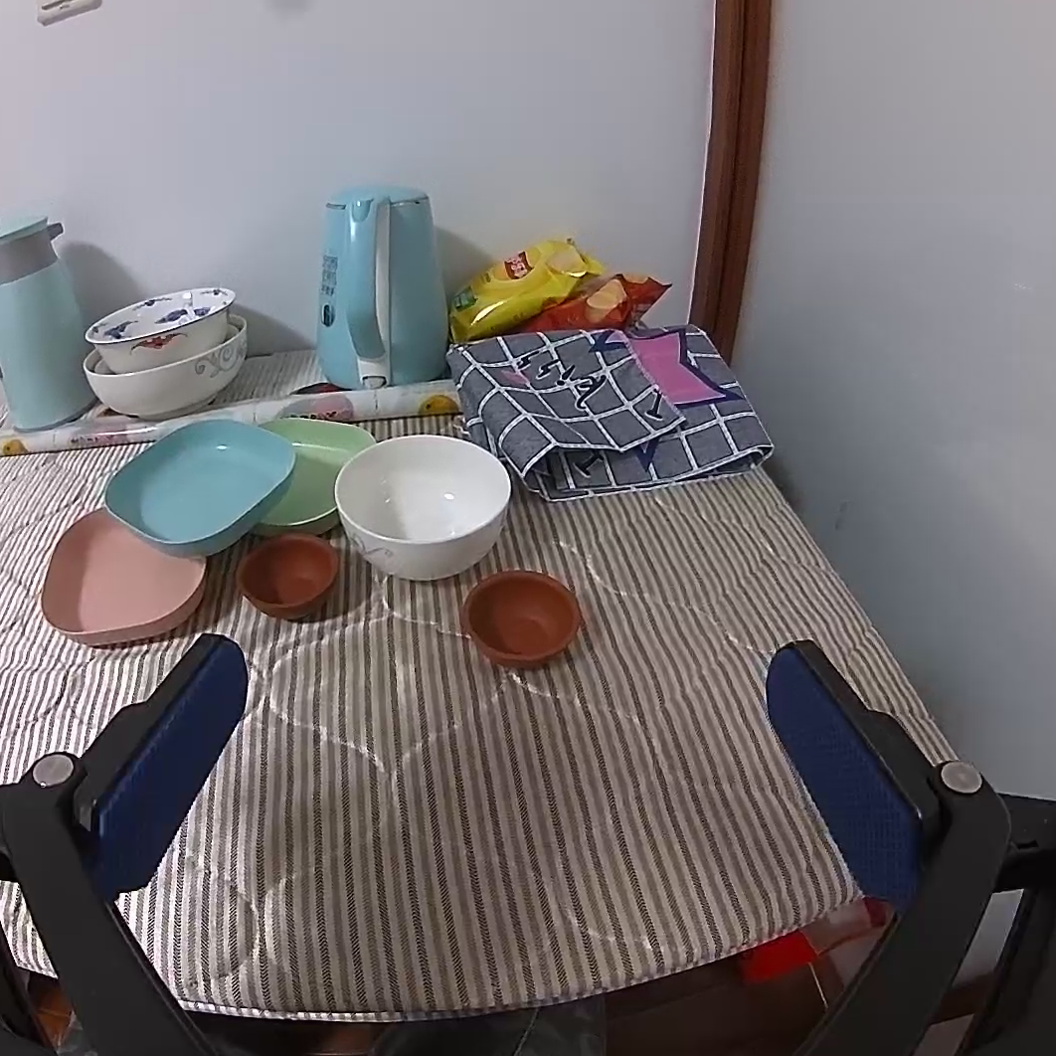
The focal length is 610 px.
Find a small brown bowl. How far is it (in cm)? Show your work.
Location: (520, 616)
Edges: (479, 649), (562, 583)
Apparent size = sqrt((562 - 479)**2 + (649 - 583)**2) = 106 px
Actual size ~ 6.8 cm
Distance from the camera = focal length * actual size / apparent size = 610 * 6.8 / 106 = 39.1 cm
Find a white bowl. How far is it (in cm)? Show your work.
Location: (421, 504)
Edges: (337, 507), (506, 507)
Apparent size = 506 - 337 = 169 px
Actual size ~ 11.8 cm
Distance from the camera = focal length * actual size / apparent size = 610 * 11.8 / 169 = 42.6 cm
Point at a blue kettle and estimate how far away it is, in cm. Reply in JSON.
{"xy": [382, 289], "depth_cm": 55.8}
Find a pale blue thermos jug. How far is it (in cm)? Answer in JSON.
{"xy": [34, 316], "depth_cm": 51.5}
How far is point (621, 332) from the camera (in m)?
0.598
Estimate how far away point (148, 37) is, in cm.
47.9
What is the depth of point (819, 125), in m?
0.518
